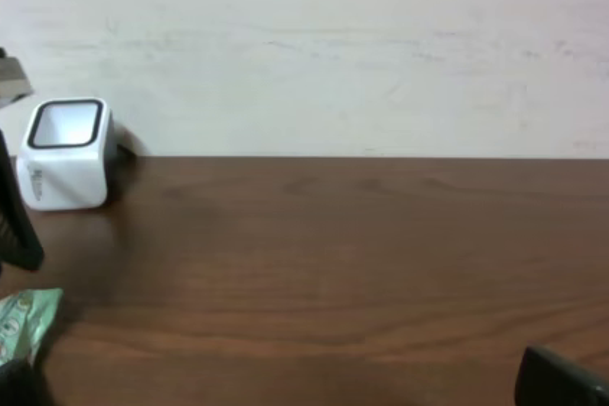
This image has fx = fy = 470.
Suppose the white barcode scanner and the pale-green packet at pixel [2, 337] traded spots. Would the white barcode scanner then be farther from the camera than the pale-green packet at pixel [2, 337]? No
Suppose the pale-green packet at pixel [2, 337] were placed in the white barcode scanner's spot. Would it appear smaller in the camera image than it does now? Yes
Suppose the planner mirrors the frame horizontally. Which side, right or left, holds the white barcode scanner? Right
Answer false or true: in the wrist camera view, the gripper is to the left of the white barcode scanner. False
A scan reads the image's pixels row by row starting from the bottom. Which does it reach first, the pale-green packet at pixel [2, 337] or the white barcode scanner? The pale-green packet
